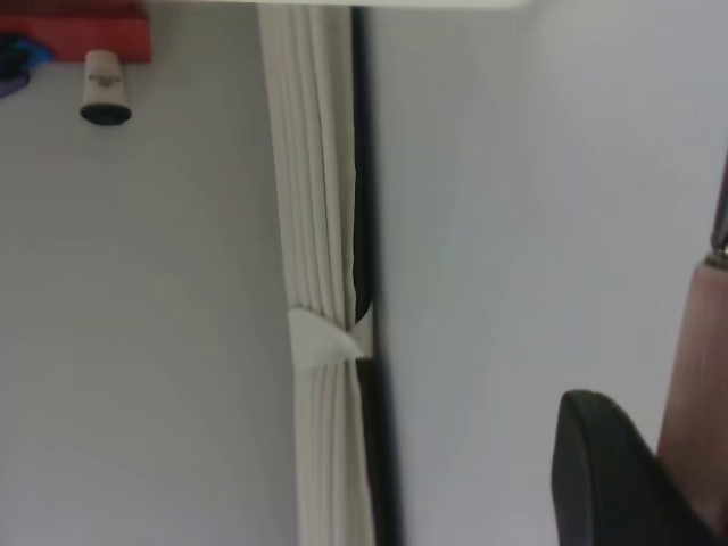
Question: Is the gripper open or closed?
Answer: Can't tell; too little of it shows.

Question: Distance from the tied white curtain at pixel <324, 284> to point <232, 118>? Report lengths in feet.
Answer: Roughly 1.5 feet

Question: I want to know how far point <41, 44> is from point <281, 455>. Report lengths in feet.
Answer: Roughly 3.0 feet

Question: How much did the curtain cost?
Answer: Can't tell from a photo.

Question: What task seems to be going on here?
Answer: The task isn't clear, but the camera is facing a curtain that has been gathered and tied.

